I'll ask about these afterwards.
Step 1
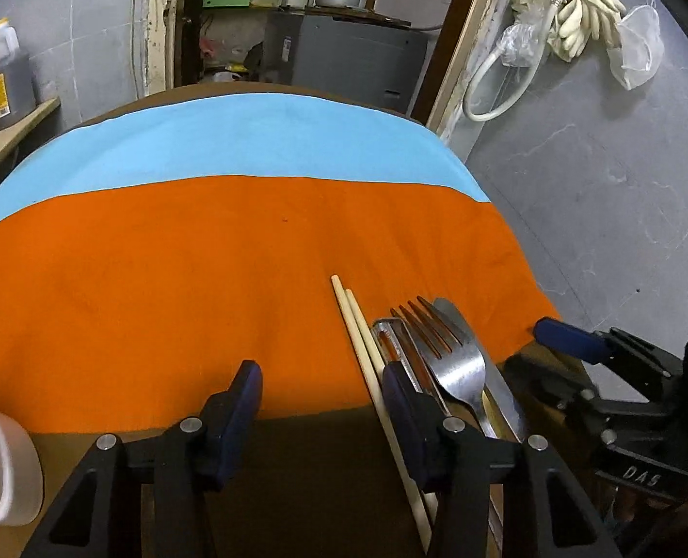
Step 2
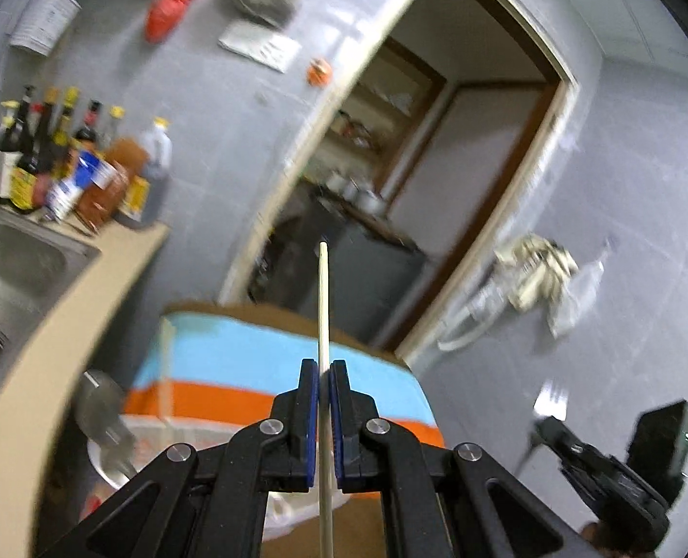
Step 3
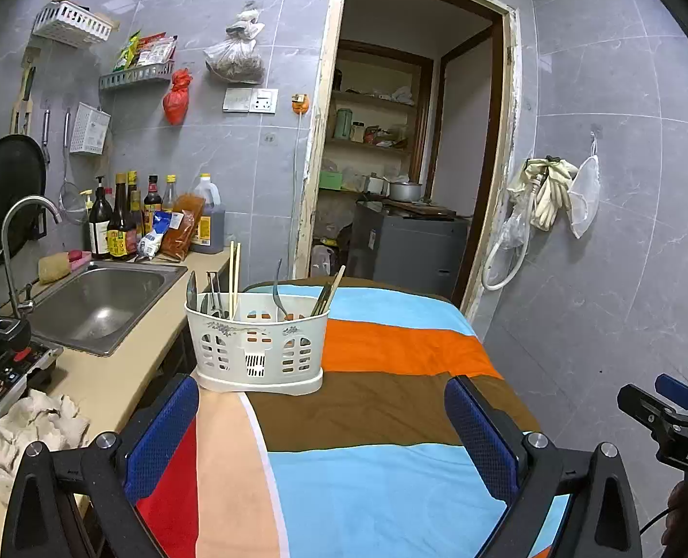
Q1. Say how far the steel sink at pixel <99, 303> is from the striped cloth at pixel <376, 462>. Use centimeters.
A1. 84.9

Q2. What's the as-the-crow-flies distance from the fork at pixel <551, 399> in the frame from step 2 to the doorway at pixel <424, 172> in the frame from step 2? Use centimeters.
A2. 150.0

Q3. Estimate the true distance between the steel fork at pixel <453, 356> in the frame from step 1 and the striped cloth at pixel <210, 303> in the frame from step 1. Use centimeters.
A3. 11.4

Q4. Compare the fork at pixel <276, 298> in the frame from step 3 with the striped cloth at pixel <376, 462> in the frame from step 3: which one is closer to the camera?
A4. striped cloth

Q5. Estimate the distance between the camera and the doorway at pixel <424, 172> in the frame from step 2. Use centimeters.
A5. 177.6

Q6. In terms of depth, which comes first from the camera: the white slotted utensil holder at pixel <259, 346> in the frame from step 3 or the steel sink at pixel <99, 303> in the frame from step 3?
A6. white slotted utensil holder

